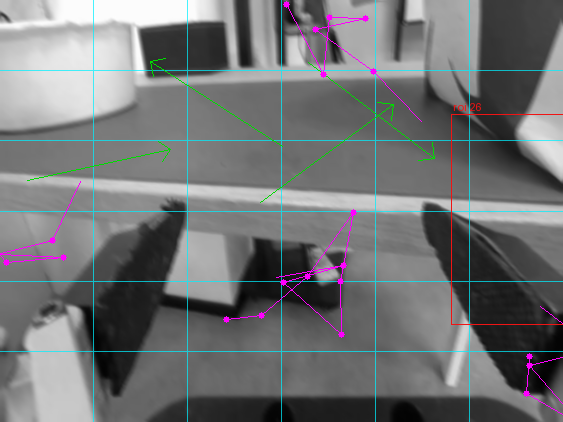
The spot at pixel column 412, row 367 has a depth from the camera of 98.1 centimeters.
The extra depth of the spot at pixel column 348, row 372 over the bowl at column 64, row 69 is 63.1 centimeters.
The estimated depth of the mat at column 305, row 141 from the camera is 31.3 centimeters.
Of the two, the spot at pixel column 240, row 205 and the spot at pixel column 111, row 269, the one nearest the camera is the spot at pixel column 111, row 269.
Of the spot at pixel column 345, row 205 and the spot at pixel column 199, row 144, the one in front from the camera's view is the spot at pixel column 345, row 205.
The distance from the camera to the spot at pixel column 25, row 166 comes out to 31.5 centimeters.
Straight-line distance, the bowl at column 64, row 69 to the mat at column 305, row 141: 31.0 centimeters.
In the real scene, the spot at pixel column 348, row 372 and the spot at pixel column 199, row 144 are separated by 87.5 centimeters, point to point.
